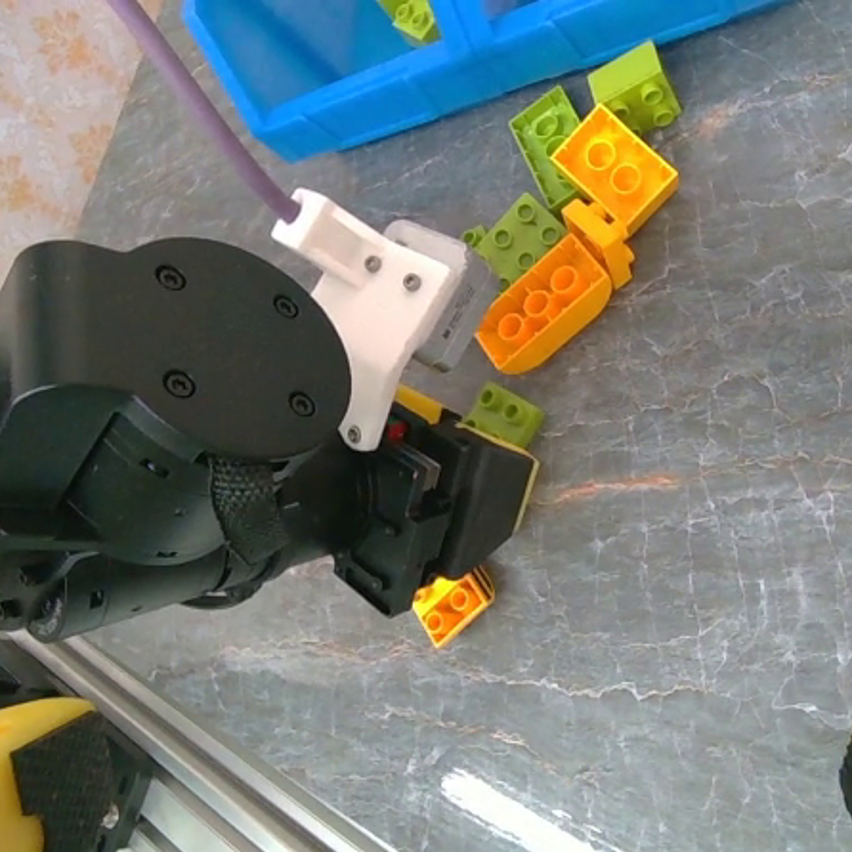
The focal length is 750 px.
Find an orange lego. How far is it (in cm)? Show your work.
Pixel: (602, 157)
Endpoints: (576, 131), (656, 208)
Span in pixels = √((656 - 576)² + (208 - 131)²) = 111 px
Actual span ≈ 5.1 cm
Depth = focal length · actual span / span in pixels = 750 · 5.1 / 111 = 34.5 cm
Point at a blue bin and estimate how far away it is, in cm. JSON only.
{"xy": [304, 104], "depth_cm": 41.2}
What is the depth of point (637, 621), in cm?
30.1
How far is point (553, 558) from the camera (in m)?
0.33
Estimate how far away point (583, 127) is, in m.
0.33
